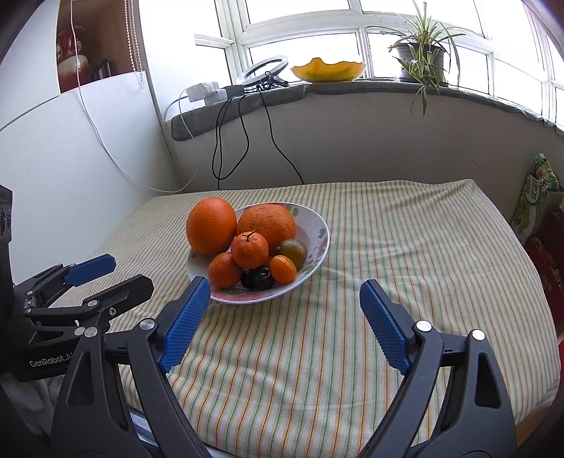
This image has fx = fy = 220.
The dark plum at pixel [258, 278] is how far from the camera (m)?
It's about 0.209 m away.

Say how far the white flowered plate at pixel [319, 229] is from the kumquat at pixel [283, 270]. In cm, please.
They're about 8.2 cm apart.

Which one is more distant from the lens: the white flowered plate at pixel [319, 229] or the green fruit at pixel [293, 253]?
Probably the white flowered plate.

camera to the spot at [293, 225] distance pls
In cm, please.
Approximately 25.3 cm.

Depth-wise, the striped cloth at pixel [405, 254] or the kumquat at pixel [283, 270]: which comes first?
The kumquat is nearer.

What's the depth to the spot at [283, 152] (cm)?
Estimated at 53.2 cm.

